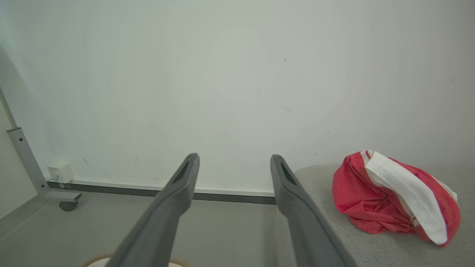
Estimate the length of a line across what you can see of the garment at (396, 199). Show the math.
Actual span ≈ 10.5 cm
Endpoints: (383, 232), (410, 165)
Apparent span = √((410 − 383)² + (232 − 165)²) = 72 px
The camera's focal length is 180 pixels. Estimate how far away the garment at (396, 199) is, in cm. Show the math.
Depth = focal length × actual span ÷ apparent span = 180 × 10.5 ÷ 72 = 26.2 cm
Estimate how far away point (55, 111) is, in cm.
75.2
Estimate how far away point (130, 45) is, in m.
0.61
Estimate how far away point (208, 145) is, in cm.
73.6
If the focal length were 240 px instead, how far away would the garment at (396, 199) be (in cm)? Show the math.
Depth = focal length × actual span ÷ apparent span = 240 × 10.5 ÷ 72 = 35.0 cm
